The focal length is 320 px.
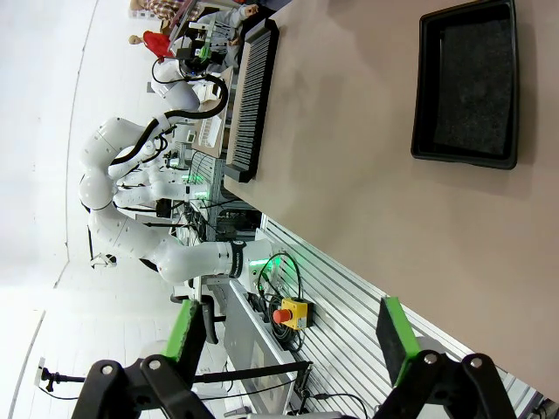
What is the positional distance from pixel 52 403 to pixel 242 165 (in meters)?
3.17

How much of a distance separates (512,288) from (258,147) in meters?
0.73

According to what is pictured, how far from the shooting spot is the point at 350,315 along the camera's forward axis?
27.58 inches

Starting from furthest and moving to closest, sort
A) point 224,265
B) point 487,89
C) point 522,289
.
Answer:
1. point 224,265
2. point 487,89
3. point 522,289

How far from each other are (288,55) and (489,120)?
1.925 feet

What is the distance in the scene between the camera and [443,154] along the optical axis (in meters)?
0.30

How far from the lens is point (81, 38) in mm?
3491

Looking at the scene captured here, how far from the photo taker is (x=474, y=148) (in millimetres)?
285

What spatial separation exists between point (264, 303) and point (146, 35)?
444.6cm

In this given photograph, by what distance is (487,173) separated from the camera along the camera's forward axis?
0.912ft

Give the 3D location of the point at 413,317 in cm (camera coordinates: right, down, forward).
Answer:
(23.8, 18.3, 51.0)

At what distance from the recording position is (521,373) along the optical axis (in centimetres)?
21.3

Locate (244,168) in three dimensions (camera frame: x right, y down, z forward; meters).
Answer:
(-0.103, -0.134, 0.889)

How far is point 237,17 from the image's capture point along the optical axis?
2.11 m

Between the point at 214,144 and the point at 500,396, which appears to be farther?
the point at 214,144

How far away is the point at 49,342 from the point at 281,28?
12.993 feet

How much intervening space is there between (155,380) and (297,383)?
877 mm

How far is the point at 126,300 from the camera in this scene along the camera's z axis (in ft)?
13.56

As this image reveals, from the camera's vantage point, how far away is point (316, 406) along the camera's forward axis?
0.78 metres

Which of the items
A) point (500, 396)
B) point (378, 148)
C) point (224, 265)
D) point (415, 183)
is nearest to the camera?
point (500, 396)

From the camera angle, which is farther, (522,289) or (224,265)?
(224,265)

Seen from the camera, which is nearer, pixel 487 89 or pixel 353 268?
pixel 487 89

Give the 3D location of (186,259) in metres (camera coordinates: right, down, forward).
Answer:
(-0.297, 0.139, 0.948)
